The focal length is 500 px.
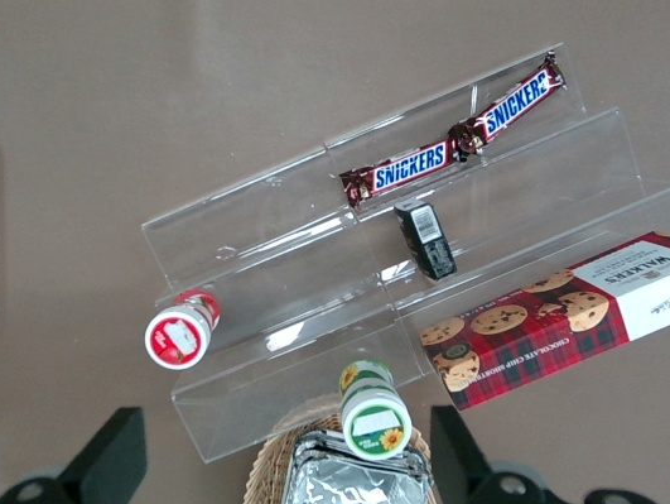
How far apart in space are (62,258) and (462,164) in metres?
0.46

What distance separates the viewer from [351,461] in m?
0.56

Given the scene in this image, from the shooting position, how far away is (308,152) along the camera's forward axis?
22.20 inches

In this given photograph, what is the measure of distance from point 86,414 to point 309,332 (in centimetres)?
30.6

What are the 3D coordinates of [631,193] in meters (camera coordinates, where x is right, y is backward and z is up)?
(0.337, -0.580, 0.066)

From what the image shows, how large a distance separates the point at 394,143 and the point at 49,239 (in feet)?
1.34

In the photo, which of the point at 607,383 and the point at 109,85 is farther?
the point at 607,383

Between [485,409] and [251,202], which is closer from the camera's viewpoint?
[251,202]

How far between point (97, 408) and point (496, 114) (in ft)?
1.87

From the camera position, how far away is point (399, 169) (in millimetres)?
502

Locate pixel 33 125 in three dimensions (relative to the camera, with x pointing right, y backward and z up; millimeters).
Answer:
(-333, -547, 140)

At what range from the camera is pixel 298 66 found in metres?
0.55

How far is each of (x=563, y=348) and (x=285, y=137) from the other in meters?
0.35

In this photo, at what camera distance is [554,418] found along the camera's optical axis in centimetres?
63.2

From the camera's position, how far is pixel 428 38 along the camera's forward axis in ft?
1.81

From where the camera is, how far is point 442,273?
453 mm

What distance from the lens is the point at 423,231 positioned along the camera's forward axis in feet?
1.48

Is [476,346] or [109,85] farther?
[109,85]

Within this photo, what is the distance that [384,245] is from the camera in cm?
59.0

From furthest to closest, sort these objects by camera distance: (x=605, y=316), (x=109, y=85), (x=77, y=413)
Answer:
1. (x=77, y=413)
2. (x=109, y=85)
3. (x=605, y=316)

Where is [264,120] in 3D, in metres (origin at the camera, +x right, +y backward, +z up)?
(-0.079, -0.558, 0.148)

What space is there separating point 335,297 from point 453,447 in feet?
1.57

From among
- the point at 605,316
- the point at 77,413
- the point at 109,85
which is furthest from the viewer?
the point at 77,413
